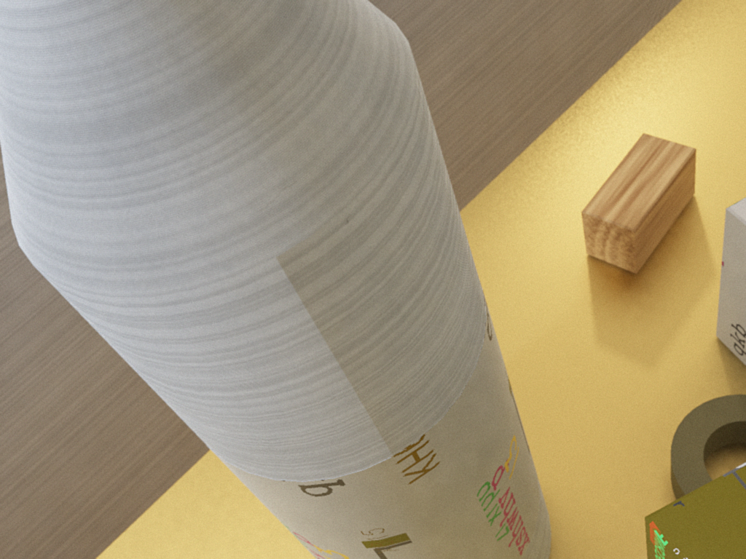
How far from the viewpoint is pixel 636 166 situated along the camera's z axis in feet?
1.280

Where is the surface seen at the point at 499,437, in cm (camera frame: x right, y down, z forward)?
(3.6, 4.5, 23.4)

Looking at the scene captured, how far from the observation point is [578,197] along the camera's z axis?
1.417ft

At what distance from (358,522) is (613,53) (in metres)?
0.832

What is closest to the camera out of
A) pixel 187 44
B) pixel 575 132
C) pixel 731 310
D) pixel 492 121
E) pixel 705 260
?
pixel 187 44

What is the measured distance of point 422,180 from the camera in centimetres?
15.9

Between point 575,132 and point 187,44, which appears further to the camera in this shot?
point 575,132

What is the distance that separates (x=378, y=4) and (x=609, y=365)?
16.00 inches

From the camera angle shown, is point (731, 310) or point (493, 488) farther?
point (731, 310)

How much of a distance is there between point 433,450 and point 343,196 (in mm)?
89

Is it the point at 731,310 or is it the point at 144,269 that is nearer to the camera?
the point at 144,269

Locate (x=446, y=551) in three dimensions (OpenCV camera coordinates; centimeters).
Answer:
(2.2, 8.2, 24.5)

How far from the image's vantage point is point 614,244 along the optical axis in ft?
1.267

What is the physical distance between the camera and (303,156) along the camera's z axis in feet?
0.445

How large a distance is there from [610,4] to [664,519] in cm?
81.2

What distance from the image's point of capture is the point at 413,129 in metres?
0.152

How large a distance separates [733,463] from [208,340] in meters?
0.255

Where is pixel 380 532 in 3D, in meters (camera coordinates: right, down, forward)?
(0.002, 0.070, 0.225)

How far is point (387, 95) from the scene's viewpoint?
0.147 metres

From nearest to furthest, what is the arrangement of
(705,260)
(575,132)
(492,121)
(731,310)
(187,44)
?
(187,44), (731,310), (705,260), (575,132), (492,121)

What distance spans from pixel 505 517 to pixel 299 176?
0.163 metres

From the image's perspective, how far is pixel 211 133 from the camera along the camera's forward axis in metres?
0.130

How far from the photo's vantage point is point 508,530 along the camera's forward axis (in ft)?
0.871
